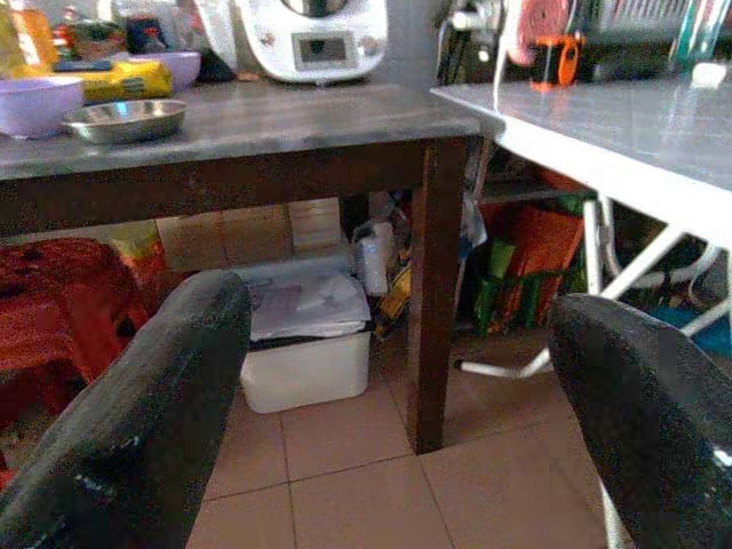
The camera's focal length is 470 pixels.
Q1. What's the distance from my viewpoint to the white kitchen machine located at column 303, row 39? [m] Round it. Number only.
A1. 0.91

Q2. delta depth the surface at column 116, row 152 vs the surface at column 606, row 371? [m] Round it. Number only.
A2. 0.46

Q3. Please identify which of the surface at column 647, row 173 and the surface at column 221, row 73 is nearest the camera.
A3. surface at column 647, row 173

